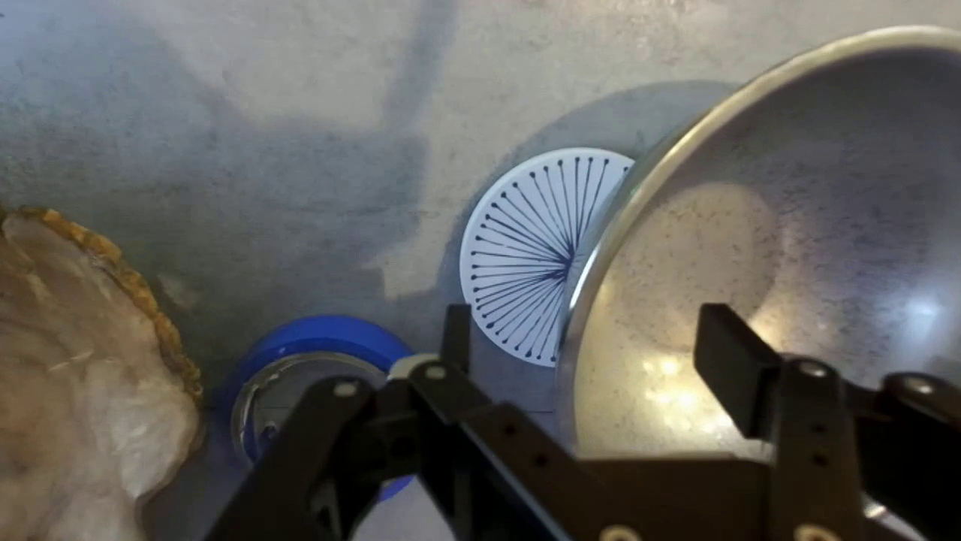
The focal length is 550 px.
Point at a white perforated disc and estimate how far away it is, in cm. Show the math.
Location: (518, 263)
Endpoints: (492, 342), (570, 148)
Size in pixels = √((570 − 492)² + (342 − 148)²) = 209 px
Actual size ≈ 9.4 cm
Distance from the camera = focal length × actual size ÷ size in pixels = 550 × 9.4 ÷ 209 = 24.7 cm
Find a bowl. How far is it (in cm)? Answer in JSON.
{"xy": [751, 218], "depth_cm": 25.3}
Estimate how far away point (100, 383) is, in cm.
24.0
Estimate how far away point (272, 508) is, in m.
0.083
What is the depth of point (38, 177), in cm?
22.7
